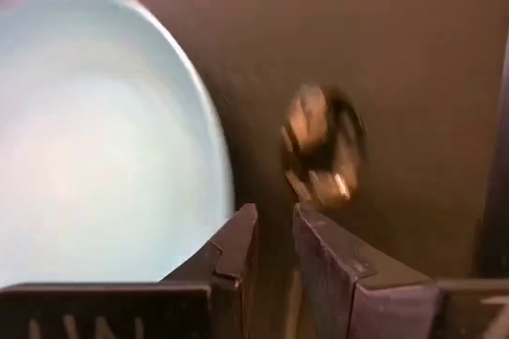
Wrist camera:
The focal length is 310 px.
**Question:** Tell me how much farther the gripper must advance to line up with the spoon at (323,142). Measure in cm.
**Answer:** roughly 6.2 cm

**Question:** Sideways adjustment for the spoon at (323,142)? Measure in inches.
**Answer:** right: 1.0 in

